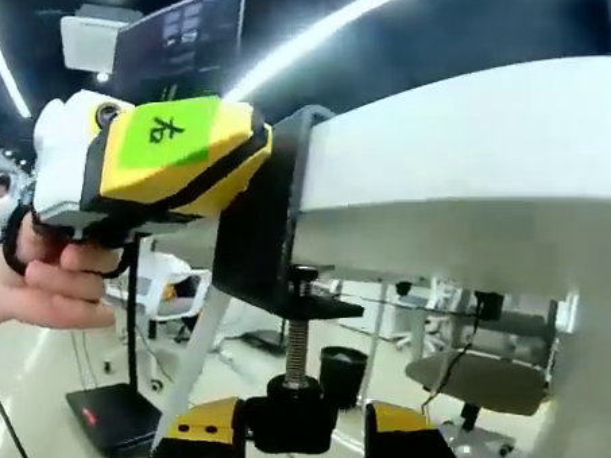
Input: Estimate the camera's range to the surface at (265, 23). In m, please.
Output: 2.284 meters.
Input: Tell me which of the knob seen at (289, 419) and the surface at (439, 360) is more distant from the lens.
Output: The surface at (439, 360).
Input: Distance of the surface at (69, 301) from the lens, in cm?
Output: 12.2 centimeters.
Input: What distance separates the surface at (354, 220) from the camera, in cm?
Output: 6.7 centimeters.
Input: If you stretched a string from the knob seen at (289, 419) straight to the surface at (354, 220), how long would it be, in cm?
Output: 7.4 centimeters.
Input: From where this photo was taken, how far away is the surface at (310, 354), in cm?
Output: 198.6 centimeters.
